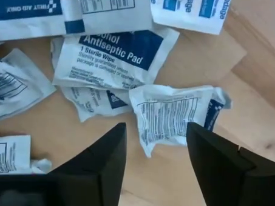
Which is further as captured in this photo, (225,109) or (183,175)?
(183,175)

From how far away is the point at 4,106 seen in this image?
0.110 m

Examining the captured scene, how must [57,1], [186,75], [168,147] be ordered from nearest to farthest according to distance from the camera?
[57,1] → [186,75] → [168,147]

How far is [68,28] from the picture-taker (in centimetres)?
9.1

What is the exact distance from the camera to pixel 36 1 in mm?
87

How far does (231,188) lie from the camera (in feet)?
0.215

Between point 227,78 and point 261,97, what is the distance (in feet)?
0.099

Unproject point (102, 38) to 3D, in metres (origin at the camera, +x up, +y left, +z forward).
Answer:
(0.032, 0.017, 0.098)

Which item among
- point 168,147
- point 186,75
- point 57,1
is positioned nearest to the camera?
point 57,1

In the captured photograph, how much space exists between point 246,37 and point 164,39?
0.156 feet

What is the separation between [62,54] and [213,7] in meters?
0.076

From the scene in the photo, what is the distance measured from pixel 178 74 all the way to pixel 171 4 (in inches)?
1.54

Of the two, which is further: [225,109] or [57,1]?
[225,109]

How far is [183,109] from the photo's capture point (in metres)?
0.119

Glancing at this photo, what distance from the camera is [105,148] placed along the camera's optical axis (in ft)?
0.246

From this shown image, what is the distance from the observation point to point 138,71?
0.347ft

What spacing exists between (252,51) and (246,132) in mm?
60

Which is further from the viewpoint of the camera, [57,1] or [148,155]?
[148,155]

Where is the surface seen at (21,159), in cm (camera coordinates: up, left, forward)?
(-3.6, 7.4, 13.0)

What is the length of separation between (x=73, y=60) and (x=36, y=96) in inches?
1.30

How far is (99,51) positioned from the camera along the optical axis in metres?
0.101

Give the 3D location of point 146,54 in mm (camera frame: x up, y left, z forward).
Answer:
(25, -4, 101)

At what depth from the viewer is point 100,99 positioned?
0.117m
